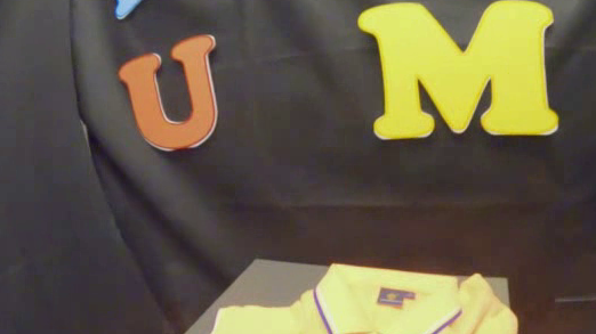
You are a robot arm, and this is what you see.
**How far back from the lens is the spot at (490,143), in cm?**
Approximately 66 centimetres

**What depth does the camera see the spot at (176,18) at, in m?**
Approximately 0.82 metres

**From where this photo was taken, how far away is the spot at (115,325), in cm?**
Approximately 93 centimetres

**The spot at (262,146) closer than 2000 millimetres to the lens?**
Yes

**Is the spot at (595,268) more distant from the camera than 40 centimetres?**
Yes

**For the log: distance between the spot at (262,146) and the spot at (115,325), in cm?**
Approximately 77 centimetres

